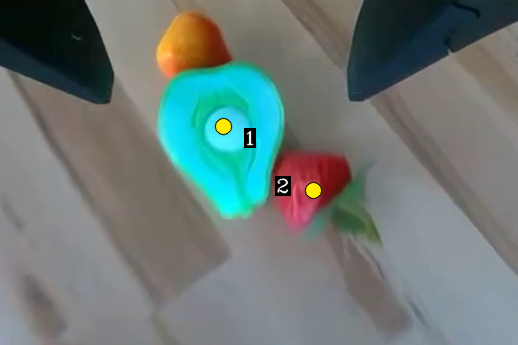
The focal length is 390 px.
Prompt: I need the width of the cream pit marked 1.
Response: 1.7 centimeters

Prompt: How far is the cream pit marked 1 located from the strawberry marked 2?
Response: 4.1 centimeters

